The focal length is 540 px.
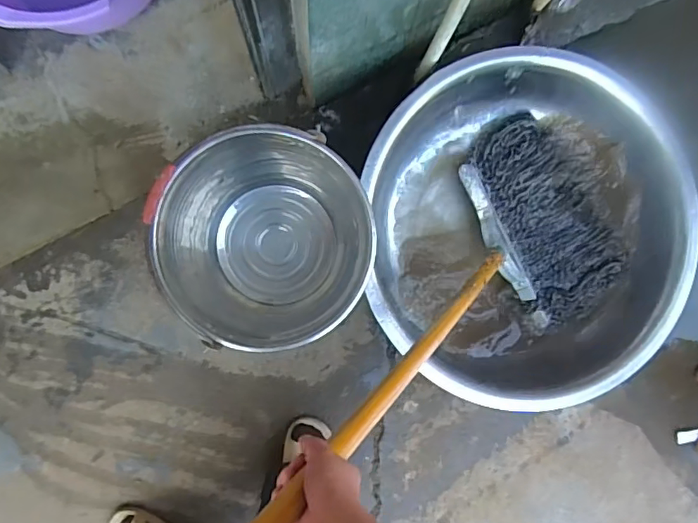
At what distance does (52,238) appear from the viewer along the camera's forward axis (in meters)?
1.026

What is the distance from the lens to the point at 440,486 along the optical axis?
1.100 metres

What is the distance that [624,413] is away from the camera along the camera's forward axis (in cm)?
116.1

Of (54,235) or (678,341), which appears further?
(678,341)

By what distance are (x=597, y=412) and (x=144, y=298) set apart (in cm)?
97.9

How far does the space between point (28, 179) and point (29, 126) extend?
0.103 metres

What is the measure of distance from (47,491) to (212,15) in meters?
0.991

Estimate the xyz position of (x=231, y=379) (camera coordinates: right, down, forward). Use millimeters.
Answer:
(-235, 236, 1075)

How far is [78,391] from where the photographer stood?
1.041 metres

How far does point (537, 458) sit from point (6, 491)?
105.5 centimetres

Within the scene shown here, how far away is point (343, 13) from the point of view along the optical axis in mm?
772

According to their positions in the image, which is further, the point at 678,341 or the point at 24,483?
the point at 678,341

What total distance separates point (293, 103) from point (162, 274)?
520 mm

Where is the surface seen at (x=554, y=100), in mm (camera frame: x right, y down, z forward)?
(449, -352, 1165)

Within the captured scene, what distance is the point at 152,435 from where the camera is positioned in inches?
41.43

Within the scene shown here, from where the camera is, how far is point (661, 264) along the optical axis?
1047 millimetres

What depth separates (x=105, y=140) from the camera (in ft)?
3.543

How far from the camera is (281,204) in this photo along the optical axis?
100.0 cm

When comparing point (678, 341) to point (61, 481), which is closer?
point (61, 481)

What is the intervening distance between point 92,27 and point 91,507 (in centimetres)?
94.5

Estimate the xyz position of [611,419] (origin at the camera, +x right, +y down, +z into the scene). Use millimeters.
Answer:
(572, 344, 1159)
